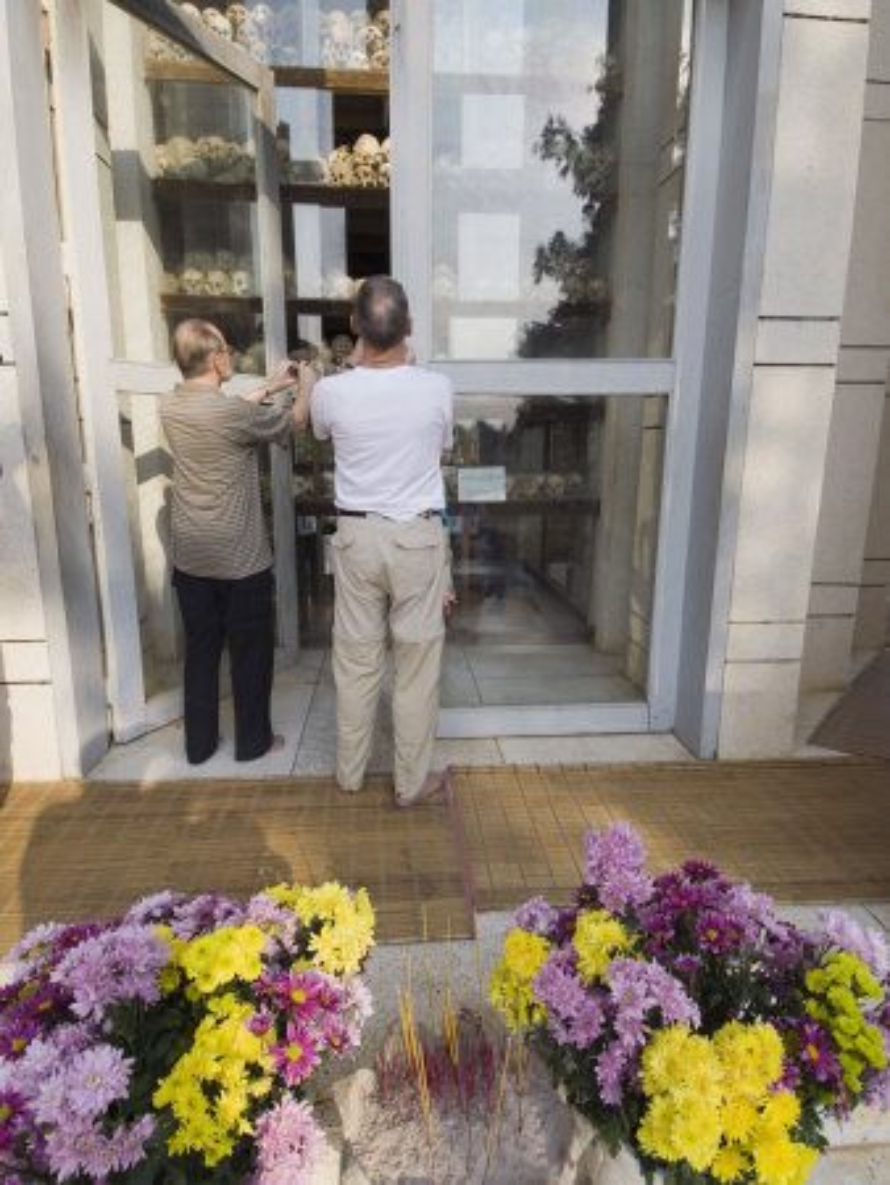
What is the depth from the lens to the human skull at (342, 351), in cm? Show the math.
Edge pixels: (340, 334), (340, 372)
True size across the view: about 24.2 cm
Size in the image = 372 - 334 = 38 px
Focal length: about 750 px
Distance = focal length * true size / size in the image = 750 * 24.2 / 38 = 477.6 cm
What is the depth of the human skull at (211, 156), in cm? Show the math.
Edge pixels: (211, 135), (211, 174)
True size across the view: about 18.9 cm
Size in the image = 174 - 135 = 39 px
Distance = focal length * true size / size in the image = 750 * 18.9 / 39 = 363.5 cm
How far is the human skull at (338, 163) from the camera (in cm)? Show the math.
Edge pixels: (340, 145), (340, 187)
True size across the view: about 23.8 cm
Size in the image = 187 - 145 = 42 px
Distance = focal length * true size / size in the image = 750 * 23.8 / 42 = 425.0 cm
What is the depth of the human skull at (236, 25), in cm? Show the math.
Edge pixels: (236, 2), (236, 42)
True size across the view: about 21.5 cm
Size in the image = 42 - 2 = 40 px
Distance = focal length * true size / size in the image = 750 * 21.5 / 40 = 403.1 cm
